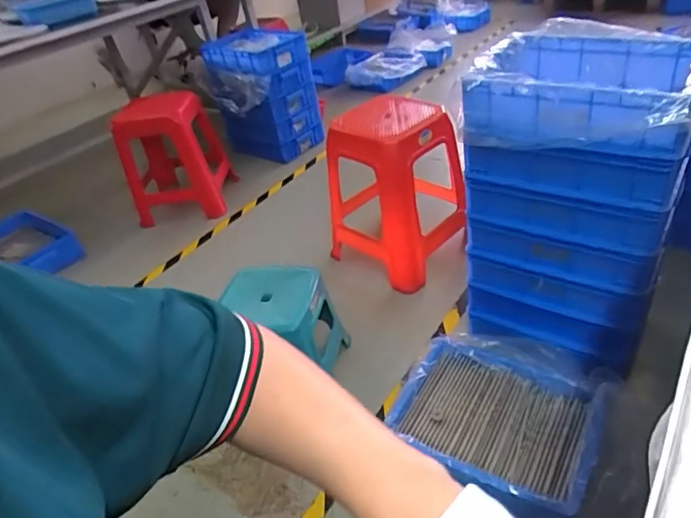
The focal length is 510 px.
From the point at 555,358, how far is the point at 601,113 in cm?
55.2

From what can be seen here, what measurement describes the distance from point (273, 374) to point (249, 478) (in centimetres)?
91.9

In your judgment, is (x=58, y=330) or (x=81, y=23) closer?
(x=58, y=330)

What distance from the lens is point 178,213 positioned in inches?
85.59

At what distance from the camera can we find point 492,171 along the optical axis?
1031mm

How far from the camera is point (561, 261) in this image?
3.375 feet

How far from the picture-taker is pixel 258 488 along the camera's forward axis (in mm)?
1116

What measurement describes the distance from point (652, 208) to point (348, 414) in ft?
2.526

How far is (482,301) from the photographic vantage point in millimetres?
1228

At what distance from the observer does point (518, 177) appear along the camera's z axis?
38.95 inches

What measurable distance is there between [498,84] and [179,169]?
6.207ft

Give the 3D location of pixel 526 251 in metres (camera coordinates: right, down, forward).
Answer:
(0.396, -0.017, 1.075)

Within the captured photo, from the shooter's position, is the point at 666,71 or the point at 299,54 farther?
the point at 299,54

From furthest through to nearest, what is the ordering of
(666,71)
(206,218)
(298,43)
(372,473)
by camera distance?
(298,43) > (206,218) > (666,71) > (372,473)

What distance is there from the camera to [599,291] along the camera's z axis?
99.9cm

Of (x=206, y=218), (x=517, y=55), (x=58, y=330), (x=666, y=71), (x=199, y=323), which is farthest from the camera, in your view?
(x=206, y=218)

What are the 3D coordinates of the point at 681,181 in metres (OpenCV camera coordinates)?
(0.654, -0.152, 0.935)

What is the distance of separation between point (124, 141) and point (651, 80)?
1.893m

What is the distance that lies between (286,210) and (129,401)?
195.3 centimetres

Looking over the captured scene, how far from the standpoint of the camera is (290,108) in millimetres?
2409

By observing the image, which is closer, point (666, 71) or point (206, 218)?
point (666, 71)

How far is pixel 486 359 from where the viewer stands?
1171mm

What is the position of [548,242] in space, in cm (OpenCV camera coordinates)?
(42.6, -3.4, 103.1)
